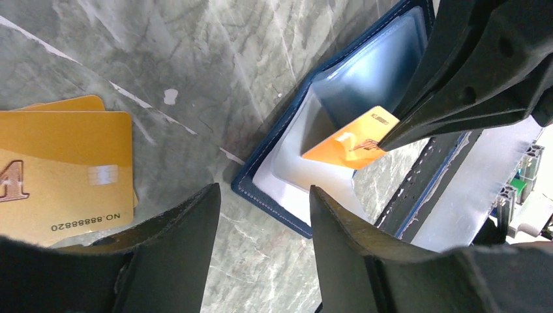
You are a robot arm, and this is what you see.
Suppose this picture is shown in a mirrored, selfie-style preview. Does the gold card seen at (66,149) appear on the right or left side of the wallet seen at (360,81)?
right
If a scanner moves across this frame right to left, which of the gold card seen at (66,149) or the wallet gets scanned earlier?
the wallet
